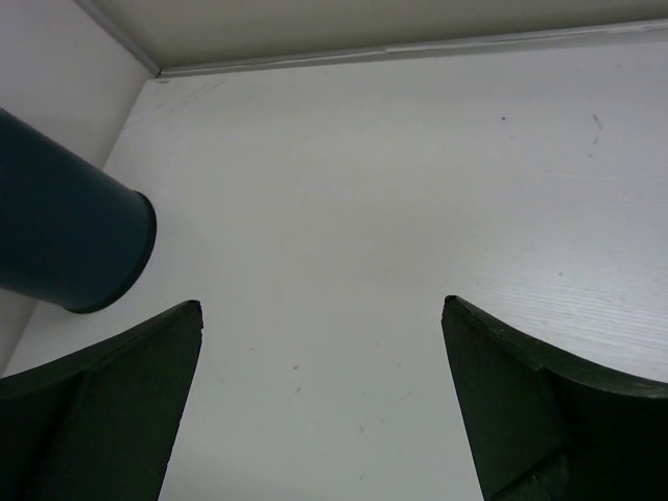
[request] How do point (601,326) and point (405,99) compare, which is closer to the camera?
[reply] Going with point (601,326).
[request] is point (201,141) nearer to camera compared to point (246,362)
[reply] no
[request] What's the distance from my viewpoint to point (522,130)?
[reply] About 20.6 inches.
[request] How far back from the lens is point (8,259)?
[reply] Roughly 20.1 inches from the viewpoint.
[request] Please give distance of point (8,259) from point (405,99).
[reply] 22.5 inches or so.
[request] Guess how far point (446,263) is from the lens.
[reply] The depth is 19.4 inches.
